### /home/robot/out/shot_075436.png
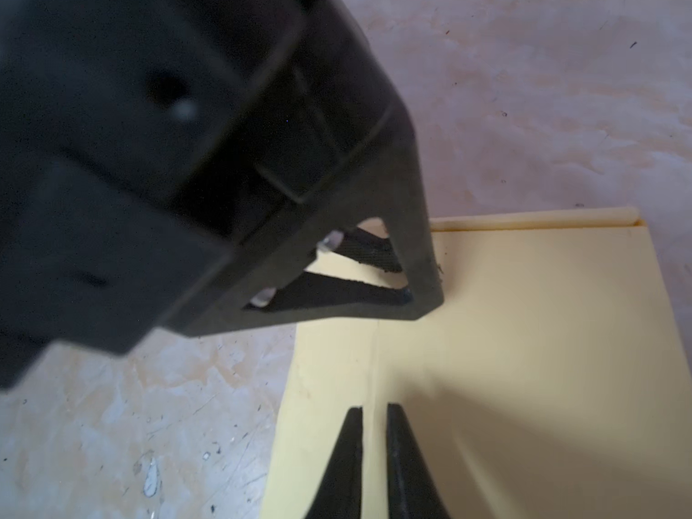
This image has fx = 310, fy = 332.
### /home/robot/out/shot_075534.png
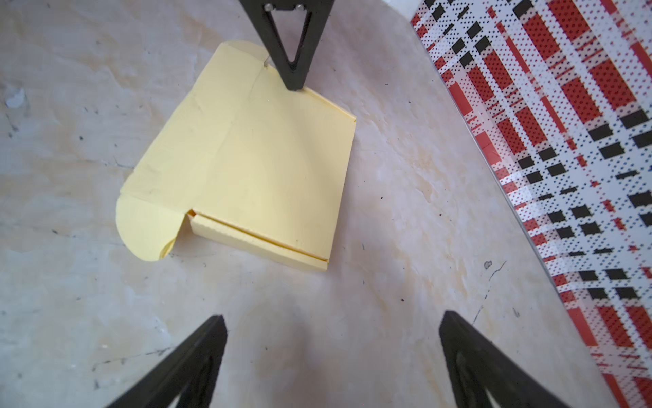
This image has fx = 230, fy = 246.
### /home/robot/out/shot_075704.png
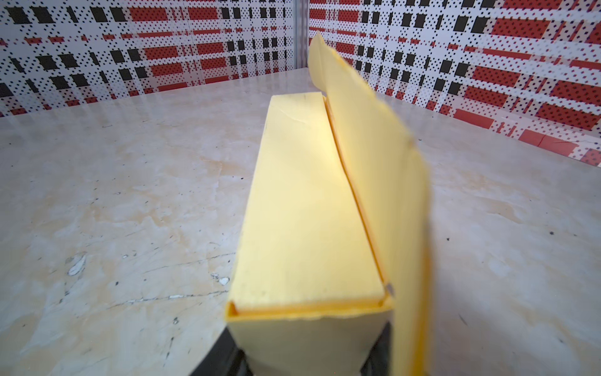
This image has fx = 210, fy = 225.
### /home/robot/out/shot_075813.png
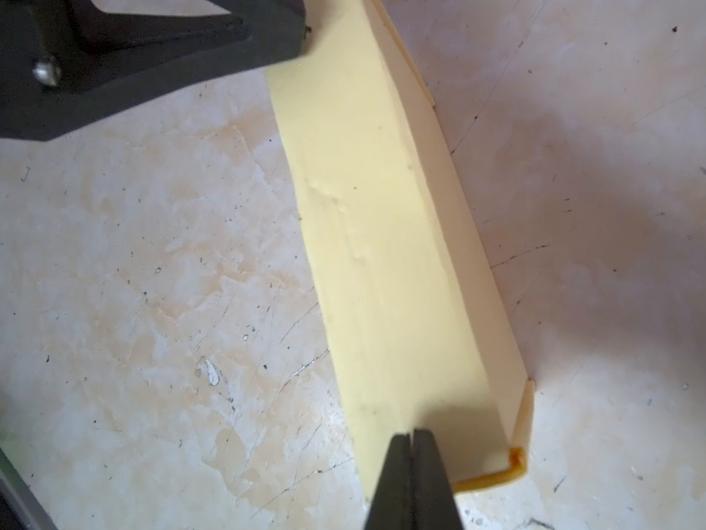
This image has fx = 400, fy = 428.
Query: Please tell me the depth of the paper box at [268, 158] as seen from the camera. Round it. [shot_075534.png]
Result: roughly 18 cm
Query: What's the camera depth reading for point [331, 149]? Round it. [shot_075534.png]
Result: roughly 22 cm
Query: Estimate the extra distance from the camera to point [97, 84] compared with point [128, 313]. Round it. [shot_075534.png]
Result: roughly 3 cm
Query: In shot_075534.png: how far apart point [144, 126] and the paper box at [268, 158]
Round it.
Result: roughly 11 cm
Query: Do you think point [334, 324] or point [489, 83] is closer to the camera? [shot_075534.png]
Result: point [334, 324]
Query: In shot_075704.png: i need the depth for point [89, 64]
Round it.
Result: roughly 44 cm
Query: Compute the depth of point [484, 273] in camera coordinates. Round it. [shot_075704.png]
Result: roughly 17 cm
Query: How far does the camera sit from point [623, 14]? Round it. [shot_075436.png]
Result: roughly 20 cm
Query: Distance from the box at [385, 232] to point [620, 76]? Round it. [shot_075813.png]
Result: roughly 15 cm
